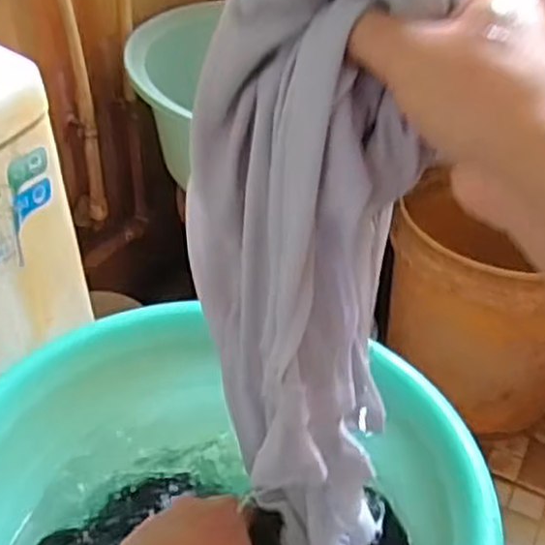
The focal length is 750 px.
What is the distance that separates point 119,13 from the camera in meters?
1.087

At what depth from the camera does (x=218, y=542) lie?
416 millimetres

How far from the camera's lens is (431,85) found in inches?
11.00

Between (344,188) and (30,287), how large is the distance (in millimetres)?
448

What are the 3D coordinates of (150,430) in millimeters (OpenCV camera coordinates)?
(-98, 127, 602)

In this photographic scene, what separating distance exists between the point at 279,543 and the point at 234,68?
11.71 inches

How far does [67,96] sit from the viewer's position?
1.093 meters

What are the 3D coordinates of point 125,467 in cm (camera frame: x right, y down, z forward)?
(-11.7, 15.5, 59.6)

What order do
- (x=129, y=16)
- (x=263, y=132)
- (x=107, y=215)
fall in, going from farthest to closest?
(x=107, y=215) → (x=129, y=16) → (x=263, y=132)

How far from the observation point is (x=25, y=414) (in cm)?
52.1

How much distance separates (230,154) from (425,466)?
268mm

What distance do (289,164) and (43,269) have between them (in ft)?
1.433

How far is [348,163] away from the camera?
12.85 inches

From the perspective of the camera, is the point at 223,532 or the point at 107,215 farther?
the point at 107,215

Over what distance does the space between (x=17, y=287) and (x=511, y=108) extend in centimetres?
53.0

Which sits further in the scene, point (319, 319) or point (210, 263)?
point (210, 263)

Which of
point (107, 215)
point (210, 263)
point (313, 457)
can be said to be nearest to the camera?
point (313, 457)

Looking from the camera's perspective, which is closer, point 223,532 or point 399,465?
point 223,532

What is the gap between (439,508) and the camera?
0.503 meters

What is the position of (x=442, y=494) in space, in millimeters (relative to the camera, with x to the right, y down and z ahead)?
(114, 148, 503)

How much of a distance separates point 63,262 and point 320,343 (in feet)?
1.383

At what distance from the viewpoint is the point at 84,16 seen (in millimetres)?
1083

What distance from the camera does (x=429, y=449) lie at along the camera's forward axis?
518 millimetres
